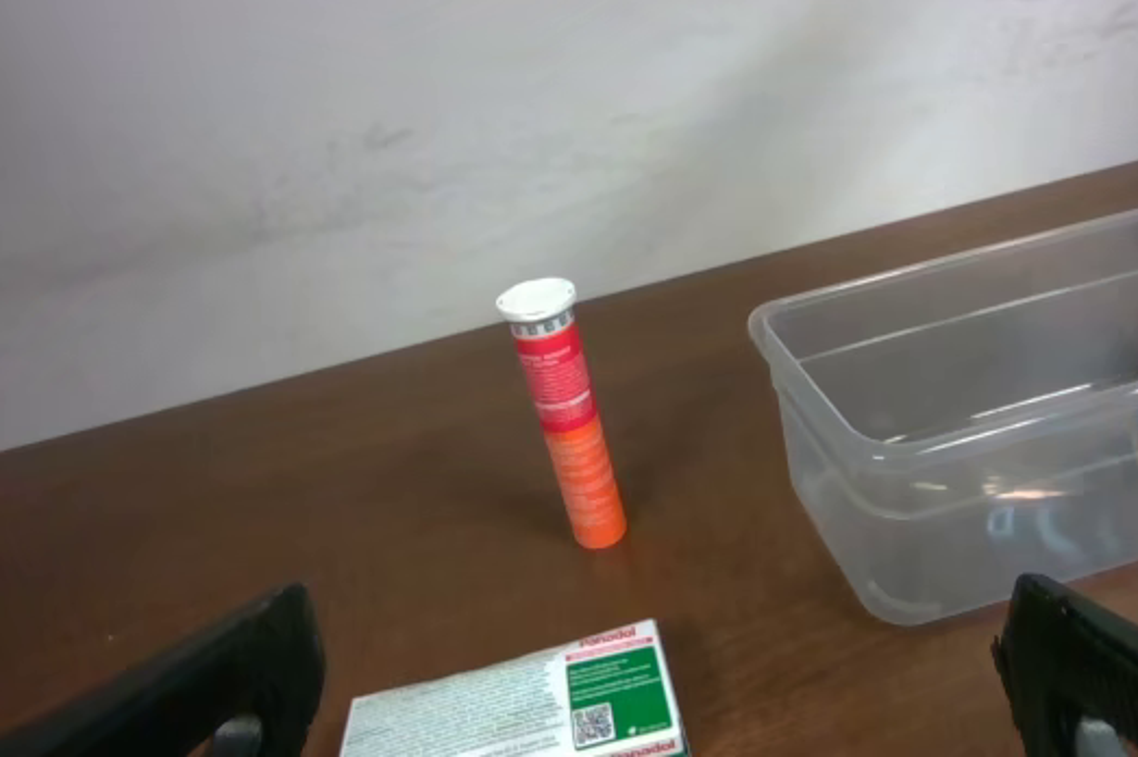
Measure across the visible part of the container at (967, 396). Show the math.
Real size ~ 16.2 cm
Opposite edges: (1050, 234), (1135, 561)
Size in pixels = sqrt((1135 - 1050)**2 + (561 - 234)**2) = 338 px
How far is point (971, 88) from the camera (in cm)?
64.0
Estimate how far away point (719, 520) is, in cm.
36.3
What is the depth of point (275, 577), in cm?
38.3
